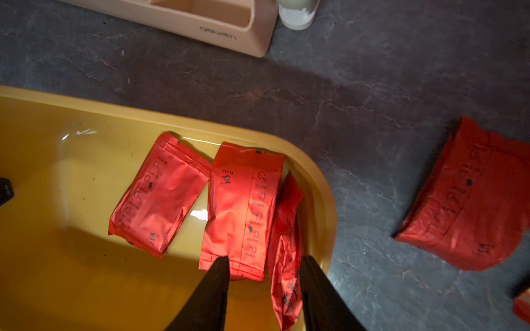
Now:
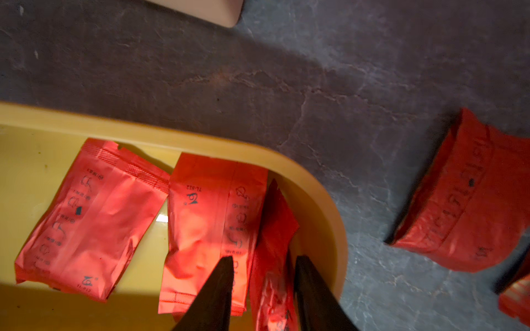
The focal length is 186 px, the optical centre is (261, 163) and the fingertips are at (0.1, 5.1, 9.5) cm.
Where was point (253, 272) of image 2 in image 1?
[270, 241]
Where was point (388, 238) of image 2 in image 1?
[395, 232]
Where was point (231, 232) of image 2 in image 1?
[254, 207]
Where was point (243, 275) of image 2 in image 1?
[263, 244]
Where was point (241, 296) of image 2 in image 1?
[261, 262]
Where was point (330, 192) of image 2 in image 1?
[339, 187]
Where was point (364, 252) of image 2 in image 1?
[372, 244]
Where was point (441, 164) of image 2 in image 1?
[441, 165]
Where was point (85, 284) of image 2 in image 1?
[150, 239]
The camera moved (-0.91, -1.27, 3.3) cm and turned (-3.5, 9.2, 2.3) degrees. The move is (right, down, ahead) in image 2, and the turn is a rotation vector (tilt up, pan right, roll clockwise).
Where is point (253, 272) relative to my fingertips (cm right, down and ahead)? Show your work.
In image 1: (270, 241)
Lens distortion: small
With the camera's turn undone = (270, 241) rotated by (3.5, -9.2, -2.3) degrees = (243, 228)
Shift in y = 228 - 272 = -44 px
Pixels from centre = 228 - 163 = 65 px
Depth = (focal length * move down - pixels from centre * move ahead) / shift = (186 * (-1.27) - 65 * 3.3) / (-44) = (-236.22 - 214.5) / (-44) = -450.72 / (-44) = 10.2 cm
Right of the camera ≈ -0.5 cm
Down from the camera ≈ 5.6 cm
Offset = (right, down, depth) - fingertips = (-0.5, 5.6, 10.2) - (0.1, 5.1, 9.5) = (-0.6, 0.5, 0.7) cm
Is that point where the fingertips would close? yes
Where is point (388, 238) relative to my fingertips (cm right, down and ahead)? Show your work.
In image 1: (395, 232)
Lens distortion: small
With the camera's turn undone = (395, 232) rotated by (3.5, -9.2, -2.3) degrees = (354, 209)
Shift in x = 354 - 388 = -34 px
Pixels from centre = 354 - 261 = 93 px
Depth = (focal length * move right - pixels from centre * move ahead) / shift = (186 * (-0.91) - 93 * 3.3) / (-34) = (-169.26 - 306.9) / (-34) = -476.16 / (-34) = 14.0 cm
Right of the camera ≈ 9.6 cm
Down from the camera ≈ 5.3 cm
Offset = (right, down, depth) - fingertips = (9.6, 5.3, 14.0) - (0.1, 5.1, 9.5) = (9.5, 0.2, 4.5) cm
Is that point where the fingertips would close? no
